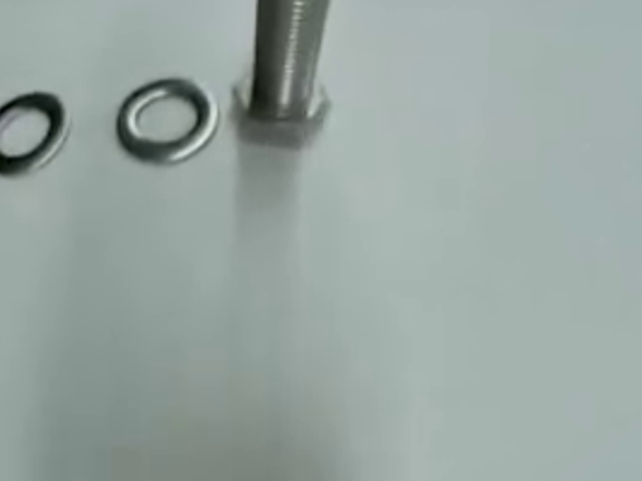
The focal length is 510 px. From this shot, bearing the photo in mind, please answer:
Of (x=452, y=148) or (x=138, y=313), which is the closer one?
(x=138, y=313)

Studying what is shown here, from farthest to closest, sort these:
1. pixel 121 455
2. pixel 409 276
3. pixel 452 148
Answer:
pixel 452 148, pixel 409 276, pixel 121 455

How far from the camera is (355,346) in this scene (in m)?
0.147

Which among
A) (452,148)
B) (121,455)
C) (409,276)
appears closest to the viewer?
(121,455)

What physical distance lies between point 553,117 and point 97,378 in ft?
0.648

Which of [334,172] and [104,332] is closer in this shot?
[104,332]

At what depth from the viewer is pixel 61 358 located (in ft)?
0.436

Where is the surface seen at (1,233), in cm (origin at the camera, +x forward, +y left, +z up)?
(14.5, 10.4, 0.5)

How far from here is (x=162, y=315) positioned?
0.143 meters

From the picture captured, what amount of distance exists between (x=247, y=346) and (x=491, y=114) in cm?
12.9

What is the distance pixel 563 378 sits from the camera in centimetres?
15.3

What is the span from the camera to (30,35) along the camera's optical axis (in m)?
0.180

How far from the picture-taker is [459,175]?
17.7 centimetres

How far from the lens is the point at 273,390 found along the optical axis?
0.139 meters

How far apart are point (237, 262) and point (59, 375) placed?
0.064 meters

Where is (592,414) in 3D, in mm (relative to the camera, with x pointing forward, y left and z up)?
(149, -94, -56)

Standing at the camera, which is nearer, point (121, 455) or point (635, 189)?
point (121, 455)

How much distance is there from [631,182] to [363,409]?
0.153 m

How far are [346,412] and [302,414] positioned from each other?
0.49 inches

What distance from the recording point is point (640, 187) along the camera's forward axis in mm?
192

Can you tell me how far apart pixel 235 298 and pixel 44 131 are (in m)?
0.094

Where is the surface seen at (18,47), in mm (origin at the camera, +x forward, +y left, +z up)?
(177, 123, 86)

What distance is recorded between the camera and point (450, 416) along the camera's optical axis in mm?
143
